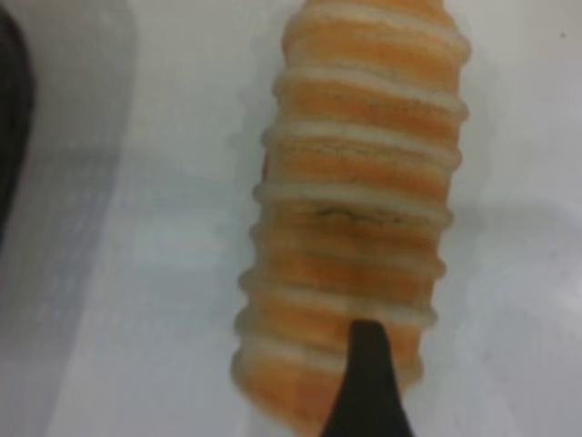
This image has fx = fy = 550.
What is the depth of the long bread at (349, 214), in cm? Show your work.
Physical size ~ 5.9 cm
Edges: (258, 201), (445, 229)
Size in the image = sqrt((445 - 258)**2 + (229 - 201)**2) = 189 px
Distance from the camera = focal length * physical size / size in the image = 550 * 5.9 / 189 = 17.2 cm
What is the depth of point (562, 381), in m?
0.196
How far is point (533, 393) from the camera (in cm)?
19.6
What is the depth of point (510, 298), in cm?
20.0
